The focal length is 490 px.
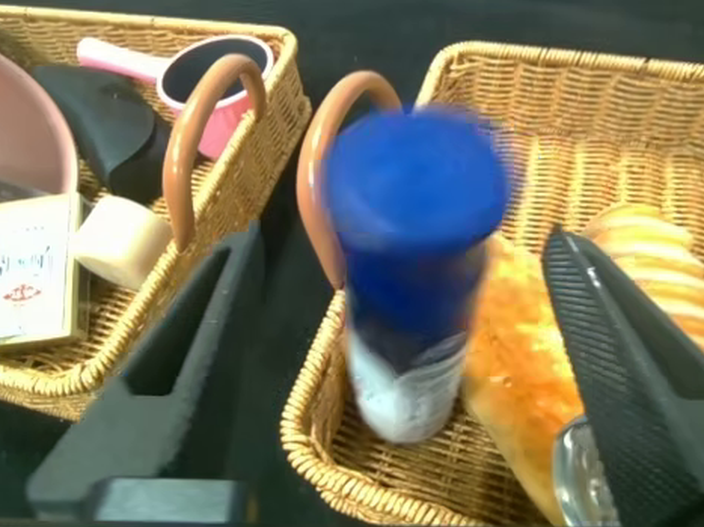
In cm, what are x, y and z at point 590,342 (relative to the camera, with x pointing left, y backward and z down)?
(-5.0, -10.1, 1.7)

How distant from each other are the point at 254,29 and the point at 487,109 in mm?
188

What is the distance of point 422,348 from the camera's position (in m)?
0.169

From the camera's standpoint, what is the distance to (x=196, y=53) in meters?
0.367

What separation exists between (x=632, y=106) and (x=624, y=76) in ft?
0.075

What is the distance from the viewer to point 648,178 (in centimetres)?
33.3

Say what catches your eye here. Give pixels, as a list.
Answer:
- blue-capped bottle [406,277]

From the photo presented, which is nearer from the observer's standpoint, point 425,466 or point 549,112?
point 425,466

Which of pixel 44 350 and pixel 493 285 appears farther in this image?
pixel 44 350

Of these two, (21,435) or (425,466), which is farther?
(21,435)

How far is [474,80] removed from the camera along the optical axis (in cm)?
35.5

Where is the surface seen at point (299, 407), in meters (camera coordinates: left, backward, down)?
(0.022, -0.206, 0.061)

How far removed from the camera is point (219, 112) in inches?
13.42

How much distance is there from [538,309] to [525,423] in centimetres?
5.1

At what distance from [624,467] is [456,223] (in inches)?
2.59

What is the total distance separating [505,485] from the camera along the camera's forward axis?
0.237 meters

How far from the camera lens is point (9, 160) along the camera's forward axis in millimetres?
371

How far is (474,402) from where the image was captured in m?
0.228
